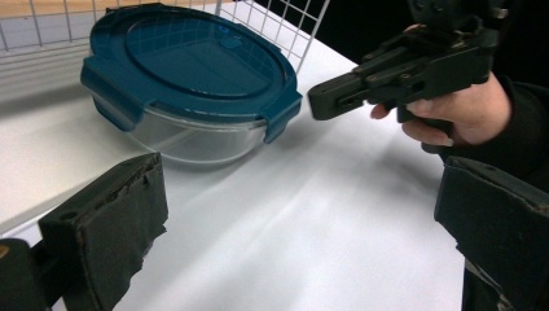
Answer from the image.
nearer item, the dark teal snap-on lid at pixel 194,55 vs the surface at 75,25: dark teal snap-on lid at pixel 194,55
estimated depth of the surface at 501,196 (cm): 6.6
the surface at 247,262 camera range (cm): 19.7
